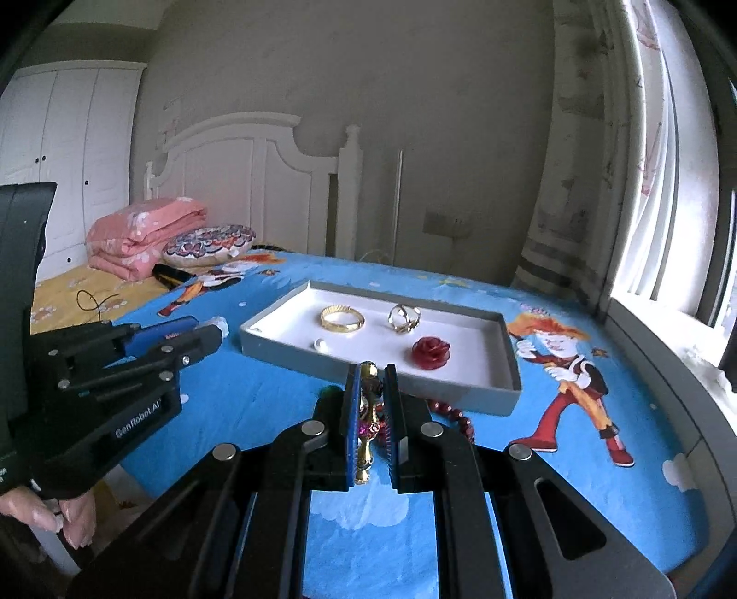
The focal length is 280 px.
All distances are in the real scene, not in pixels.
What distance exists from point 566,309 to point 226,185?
1448 millimetres

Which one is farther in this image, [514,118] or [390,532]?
[514,118]

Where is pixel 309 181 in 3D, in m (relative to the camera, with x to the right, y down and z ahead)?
(-0.251, -0.504, 1.074)

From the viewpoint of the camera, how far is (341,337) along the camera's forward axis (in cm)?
34.8

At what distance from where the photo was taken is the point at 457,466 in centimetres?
6.0

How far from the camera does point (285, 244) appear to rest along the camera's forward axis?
121.5cm

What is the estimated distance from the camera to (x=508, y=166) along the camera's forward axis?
0.866m

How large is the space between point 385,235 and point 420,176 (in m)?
0.272

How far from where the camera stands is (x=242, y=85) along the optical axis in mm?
1009

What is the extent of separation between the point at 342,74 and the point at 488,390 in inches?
48.94

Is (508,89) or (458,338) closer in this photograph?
(458,338)

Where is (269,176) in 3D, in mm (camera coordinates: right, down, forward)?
(-446, -565, 1114)

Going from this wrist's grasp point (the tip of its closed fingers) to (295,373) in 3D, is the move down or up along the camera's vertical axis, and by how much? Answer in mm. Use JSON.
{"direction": "down", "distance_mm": 35}

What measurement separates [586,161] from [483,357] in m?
0.654

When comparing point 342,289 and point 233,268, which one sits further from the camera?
point 233,268

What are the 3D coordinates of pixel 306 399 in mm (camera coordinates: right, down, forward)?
(-59, 88, 249)

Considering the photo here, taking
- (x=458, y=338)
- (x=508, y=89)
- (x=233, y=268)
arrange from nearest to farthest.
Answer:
1. (x=458, y=338)
2. (x=233, y=268)
3. (x=508, y=89)

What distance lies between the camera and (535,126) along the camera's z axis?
2.510ft

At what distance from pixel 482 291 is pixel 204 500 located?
56.1 centimetres

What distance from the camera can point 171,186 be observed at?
1.298m

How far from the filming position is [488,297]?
511 mm

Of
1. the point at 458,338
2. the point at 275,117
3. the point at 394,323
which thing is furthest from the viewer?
the point at 275,117

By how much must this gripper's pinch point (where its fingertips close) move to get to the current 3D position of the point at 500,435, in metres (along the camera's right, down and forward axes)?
(0.114, 0.080, 0.085)

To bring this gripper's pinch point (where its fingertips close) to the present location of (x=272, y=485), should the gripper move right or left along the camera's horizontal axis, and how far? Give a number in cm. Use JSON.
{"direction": "left", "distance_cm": 2.4}

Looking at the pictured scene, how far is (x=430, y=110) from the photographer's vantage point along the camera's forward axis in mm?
869

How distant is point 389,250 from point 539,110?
2.741 ft

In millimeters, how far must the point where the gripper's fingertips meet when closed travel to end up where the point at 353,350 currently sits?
197
